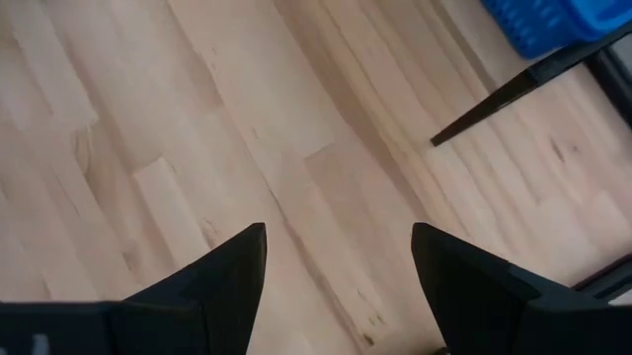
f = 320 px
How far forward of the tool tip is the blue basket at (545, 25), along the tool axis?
11.2cm

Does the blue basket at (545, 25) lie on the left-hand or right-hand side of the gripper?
Right

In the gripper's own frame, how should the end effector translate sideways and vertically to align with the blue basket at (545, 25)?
Right: 12.6cm and up: 7.5cm

